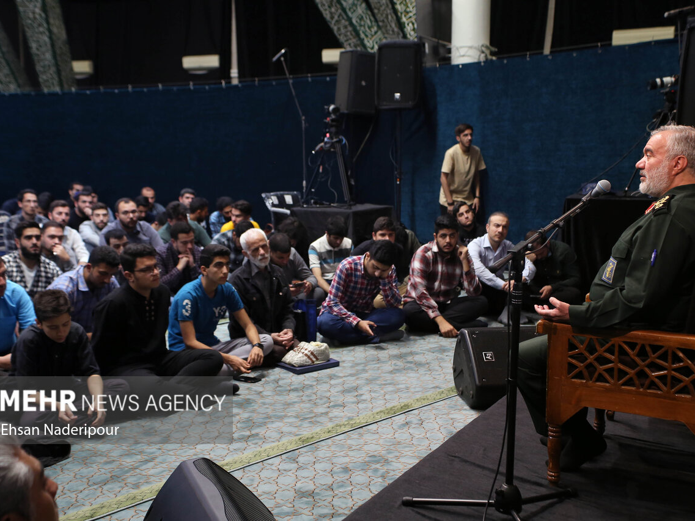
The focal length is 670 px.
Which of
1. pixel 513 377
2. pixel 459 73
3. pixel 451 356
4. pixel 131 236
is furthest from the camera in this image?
pixel 459 73

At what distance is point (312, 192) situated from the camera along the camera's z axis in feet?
27.5

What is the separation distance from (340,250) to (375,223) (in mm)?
471

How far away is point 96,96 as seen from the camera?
9037 mm

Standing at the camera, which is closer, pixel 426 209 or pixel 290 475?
pixel 290 475

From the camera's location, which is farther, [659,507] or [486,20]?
[486,20]

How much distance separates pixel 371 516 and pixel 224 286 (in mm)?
2110

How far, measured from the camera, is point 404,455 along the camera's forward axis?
2.92 metres

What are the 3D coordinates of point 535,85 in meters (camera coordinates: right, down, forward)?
(1.88, -1.75, 6.70)

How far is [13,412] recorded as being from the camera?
3151 millimetres

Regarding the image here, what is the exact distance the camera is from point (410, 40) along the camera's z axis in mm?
7583

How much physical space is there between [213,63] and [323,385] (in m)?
8.16

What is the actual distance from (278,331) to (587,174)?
11.9 ft

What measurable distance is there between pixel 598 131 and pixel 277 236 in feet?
11.3

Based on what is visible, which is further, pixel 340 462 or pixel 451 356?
pixel 451 356

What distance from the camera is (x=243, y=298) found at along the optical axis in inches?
173

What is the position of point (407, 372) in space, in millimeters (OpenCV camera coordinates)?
(371, 697, 4151)

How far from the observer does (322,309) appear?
191 inches

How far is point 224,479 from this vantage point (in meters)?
1.37

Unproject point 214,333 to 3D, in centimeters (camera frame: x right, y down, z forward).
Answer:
(-101, 56, 512)

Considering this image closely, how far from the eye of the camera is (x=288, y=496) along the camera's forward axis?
2.56 m

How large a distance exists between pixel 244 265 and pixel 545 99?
384 centimetres

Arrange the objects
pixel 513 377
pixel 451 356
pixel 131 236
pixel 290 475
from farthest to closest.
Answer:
pixel 131 236, pixel 451 356, pixel 290 475, pixel 513 377
